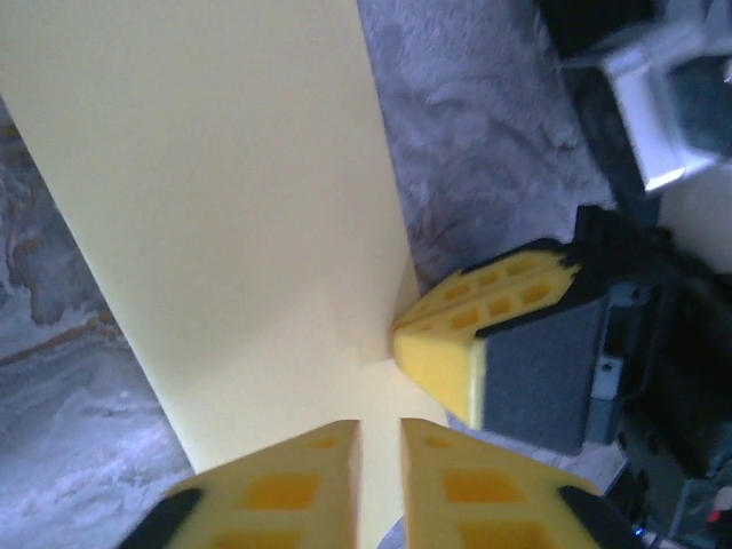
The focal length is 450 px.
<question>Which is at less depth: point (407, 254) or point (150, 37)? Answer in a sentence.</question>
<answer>Point (150, 37) is nearer the lens.</answer>
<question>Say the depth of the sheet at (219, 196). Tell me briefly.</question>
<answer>Roughly 11.5 cm from the viewpoint.</answer>
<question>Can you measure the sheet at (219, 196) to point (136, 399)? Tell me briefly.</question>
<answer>~5.4 cm</answer>
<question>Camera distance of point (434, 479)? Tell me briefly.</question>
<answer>Roughly 6.6 cm from the viewpoint.</answer>
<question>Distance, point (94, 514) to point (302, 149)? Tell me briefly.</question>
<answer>Just about 10.6 cm.</answer>
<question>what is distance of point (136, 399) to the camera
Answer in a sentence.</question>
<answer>I'd say 10.8 cm.</answer>
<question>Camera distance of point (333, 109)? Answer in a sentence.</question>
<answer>That's 13.5 cm.</answer>
